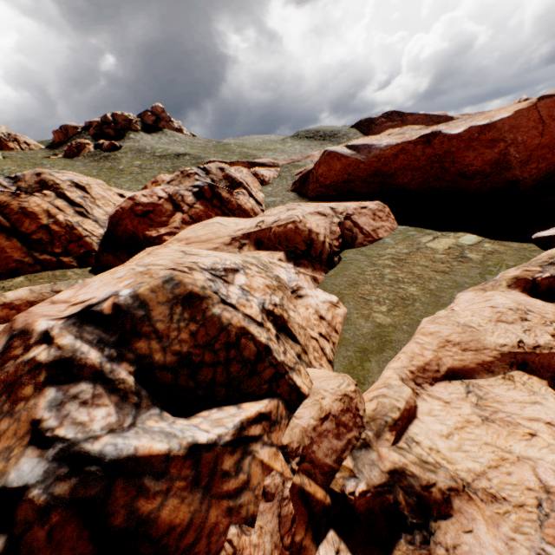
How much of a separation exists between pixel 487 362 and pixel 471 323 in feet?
5.43

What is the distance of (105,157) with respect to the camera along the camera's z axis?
57031 millimetres

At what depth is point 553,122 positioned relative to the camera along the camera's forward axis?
2545cm

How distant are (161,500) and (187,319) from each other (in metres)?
4.07

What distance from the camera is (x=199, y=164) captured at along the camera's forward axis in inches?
2132

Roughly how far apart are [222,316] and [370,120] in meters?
79.1

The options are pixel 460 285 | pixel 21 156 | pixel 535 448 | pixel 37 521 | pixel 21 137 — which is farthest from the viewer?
pixel 21 137

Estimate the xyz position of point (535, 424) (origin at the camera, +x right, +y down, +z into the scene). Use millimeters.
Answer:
(7318, 4169, 7871)

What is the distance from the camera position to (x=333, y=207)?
2394 centimetres

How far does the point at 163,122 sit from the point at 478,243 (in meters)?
79.6

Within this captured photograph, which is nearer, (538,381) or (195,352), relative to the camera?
(195,352)

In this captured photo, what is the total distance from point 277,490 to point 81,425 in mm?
4588

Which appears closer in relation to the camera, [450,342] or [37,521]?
[37,521]

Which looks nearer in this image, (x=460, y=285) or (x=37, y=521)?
(x=37, y=521)

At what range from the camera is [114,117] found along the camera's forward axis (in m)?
66.8

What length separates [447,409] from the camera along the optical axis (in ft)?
30.2

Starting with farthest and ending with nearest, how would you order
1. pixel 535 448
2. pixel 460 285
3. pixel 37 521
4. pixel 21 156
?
1. pixel 21 156
2. pixel 460 285
3. pixel 535 448
4. pixel 37 521

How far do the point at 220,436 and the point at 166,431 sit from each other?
1242 mm

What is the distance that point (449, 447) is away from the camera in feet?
26.7

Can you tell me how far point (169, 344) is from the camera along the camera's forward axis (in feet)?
24.8

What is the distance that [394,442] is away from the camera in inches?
326

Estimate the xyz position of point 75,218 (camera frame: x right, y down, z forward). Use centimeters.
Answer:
(-1764, -510, 2417)

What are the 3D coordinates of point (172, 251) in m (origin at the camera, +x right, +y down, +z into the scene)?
(-4.35, -1.06, 11.47)
